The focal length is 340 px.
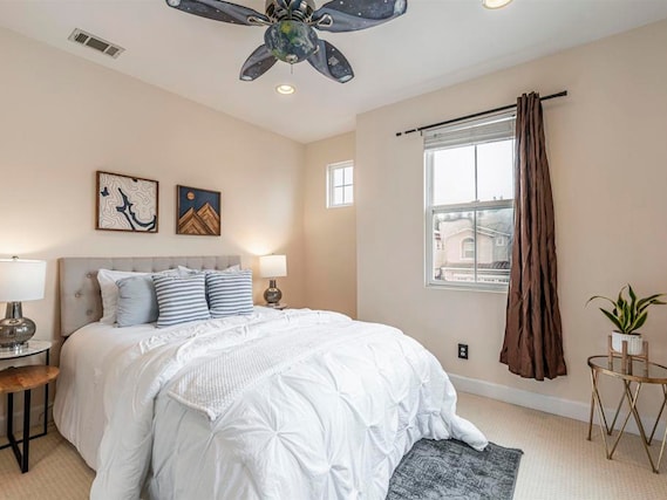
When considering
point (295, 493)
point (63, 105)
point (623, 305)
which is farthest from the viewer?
point (63, 105)

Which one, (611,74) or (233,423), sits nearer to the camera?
(233,423)

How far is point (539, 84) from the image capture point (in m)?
2.65

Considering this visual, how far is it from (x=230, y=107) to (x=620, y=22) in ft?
10.5

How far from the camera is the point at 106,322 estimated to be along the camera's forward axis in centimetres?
244

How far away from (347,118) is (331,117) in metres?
0.19

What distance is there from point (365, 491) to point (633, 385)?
208 cm

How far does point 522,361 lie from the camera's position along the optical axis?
2528 mm

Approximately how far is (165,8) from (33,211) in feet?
5.50

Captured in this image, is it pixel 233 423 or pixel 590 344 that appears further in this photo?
pixel 590 344

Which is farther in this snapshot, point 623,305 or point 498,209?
point 498,209

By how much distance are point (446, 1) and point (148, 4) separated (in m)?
1.81

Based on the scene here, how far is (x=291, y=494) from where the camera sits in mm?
1082

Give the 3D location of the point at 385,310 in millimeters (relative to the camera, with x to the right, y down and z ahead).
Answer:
(531, 629, 3476)

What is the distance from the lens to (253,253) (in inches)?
155

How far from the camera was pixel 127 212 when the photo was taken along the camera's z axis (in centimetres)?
284

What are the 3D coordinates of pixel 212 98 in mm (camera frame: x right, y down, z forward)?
(-1183, -1480, 3277)

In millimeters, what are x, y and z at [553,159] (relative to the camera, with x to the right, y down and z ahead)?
(1678, -687, 2590)

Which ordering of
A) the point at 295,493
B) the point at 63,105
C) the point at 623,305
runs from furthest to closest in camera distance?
the point at 63,105 > the point at 623,305 > the point at 295,493

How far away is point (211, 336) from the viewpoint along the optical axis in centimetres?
194

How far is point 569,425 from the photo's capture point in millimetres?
2409

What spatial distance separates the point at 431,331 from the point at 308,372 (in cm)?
201

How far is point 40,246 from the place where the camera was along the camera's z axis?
7.87 ft
